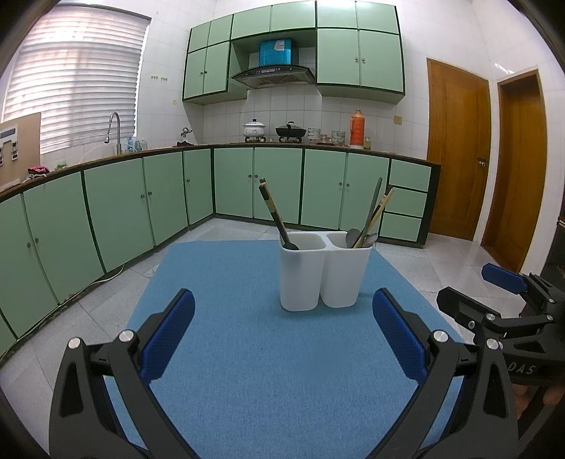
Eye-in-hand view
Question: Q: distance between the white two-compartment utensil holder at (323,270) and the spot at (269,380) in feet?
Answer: ~0.6 feet

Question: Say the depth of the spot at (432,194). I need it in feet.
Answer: ~5.0 feet

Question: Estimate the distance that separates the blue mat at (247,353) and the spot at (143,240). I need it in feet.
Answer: ~4.8 feet

